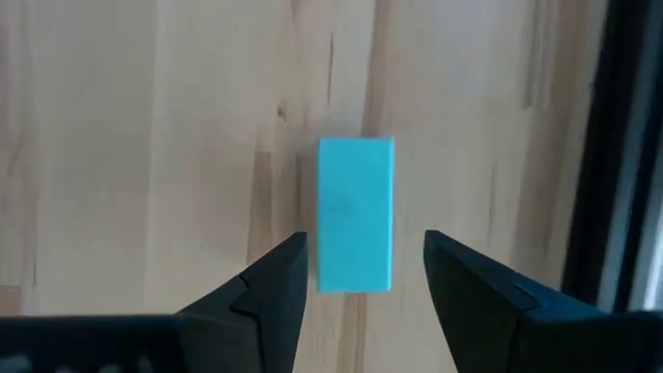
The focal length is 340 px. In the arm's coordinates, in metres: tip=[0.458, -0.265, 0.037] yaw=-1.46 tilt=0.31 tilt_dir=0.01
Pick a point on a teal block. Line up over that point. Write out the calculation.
Teal block: at (353, 211)
Spot straight below the gripper: (363, 231)
Offset right in the picture ≈ -0.004 m
Offset up in the picture ≈ 0.008 m
Picture right, in the arm's axes = (cos(yaw), sin(yaw)) = (cos(-1.46), sin(-1.46)) = (0.111, -0.994)
Picture up, in the arm's axes = (-sin(yaw), cos(yaw)) = (0.994, 0.111)
Move = offset right · picture right + offset up · picture up = -0.004 · (0.111, -0.994) + 0.008 · (0.994, 0.111) = (0.008, 0.005) m
New position = tip + move = (0.458, -0.265) + (0.008, 0.005) = (0.466, -0.260) m
Distance to move = √(0.008² + 0.005²) = 0.009 m
Lined up before the move (within 0.02 m)? 0.009 < 0.02, so yes
